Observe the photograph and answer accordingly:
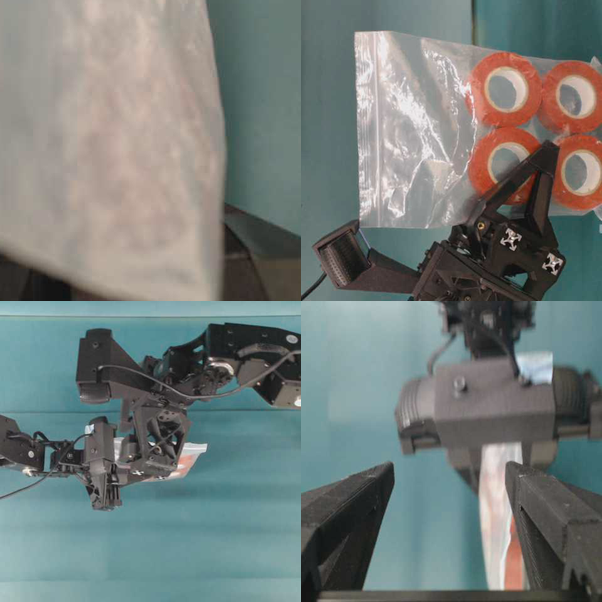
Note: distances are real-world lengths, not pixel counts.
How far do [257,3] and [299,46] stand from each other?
0.082 feet

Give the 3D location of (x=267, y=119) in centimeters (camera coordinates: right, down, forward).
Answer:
(4.3, -1.1, 21.5)

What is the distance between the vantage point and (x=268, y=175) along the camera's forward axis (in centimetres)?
20.6

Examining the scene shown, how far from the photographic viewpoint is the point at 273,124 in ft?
0.704

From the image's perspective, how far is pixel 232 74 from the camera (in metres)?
0.222

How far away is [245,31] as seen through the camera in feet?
0.755

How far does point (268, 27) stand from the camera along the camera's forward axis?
0.761ft

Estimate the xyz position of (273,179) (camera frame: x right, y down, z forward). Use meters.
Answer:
(0.043, 0.010, 0.206)

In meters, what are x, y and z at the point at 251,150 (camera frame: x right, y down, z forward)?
(0.036, 0.000, 0.210)

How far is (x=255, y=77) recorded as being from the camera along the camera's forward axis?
222 mm

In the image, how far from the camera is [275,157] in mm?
210

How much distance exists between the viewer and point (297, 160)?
0.210m

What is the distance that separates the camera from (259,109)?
217mm
